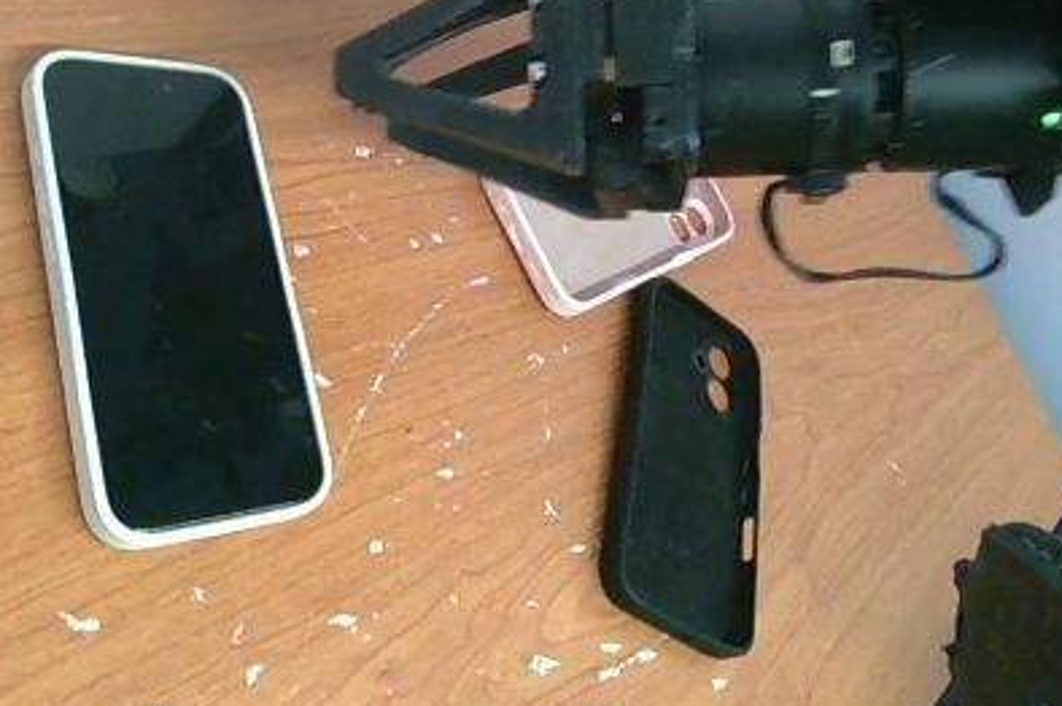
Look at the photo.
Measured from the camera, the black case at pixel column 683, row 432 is 17.6 inches away.
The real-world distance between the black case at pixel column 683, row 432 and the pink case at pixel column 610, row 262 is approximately 3.1 inches.
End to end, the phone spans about 5.9 inches.
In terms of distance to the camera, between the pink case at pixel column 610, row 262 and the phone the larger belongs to the pink case.
